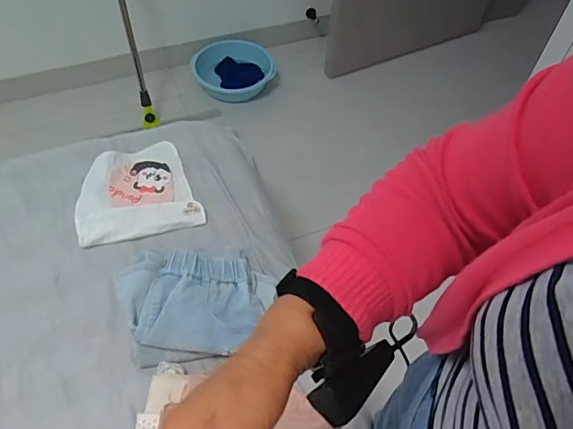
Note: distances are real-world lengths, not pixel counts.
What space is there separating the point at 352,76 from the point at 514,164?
2116mm

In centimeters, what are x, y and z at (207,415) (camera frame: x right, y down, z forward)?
(-4.7, 11.9, 29.3)

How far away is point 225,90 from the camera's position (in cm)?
188.9

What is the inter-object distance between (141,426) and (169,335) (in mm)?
131

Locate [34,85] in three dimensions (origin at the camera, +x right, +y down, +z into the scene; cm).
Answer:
(-87.4, -44.7, 171.2)

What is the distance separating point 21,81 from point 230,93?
724 mm

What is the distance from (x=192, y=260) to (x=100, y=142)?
0.405m

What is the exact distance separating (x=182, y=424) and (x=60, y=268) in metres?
0.658

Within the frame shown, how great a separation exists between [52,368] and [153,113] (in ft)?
3.775

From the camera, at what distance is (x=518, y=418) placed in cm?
22.0

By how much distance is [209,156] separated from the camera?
3.365 ft

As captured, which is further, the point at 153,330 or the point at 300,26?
the point at 300,26

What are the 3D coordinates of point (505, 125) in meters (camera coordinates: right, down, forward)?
(0.144, -0.058, 0.323)

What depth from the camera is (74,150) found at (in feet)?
3.257

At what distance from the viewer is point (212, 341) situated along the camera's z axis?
0.751m

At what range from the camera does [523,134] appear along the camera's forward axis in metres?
0.301

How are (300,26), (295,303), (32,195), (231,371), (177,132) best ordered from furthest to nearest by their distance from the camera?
1. (300,26)
2. (177,132)
3. (32,195)
4. (295,303)
5. (231,371)

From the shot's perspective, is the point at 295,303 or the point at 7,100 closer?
the point at 295,303

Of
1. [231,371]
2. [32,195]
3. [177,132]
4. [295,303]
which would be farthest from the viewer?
[177,132]

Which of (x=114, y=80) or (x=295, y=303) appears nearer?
(x=295, y=303)

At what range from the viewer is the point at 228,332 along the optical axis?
0.752 meters

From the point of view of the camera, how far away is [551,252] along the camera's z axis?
0.231 metres

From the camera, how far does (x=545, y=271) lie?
234 millimetres
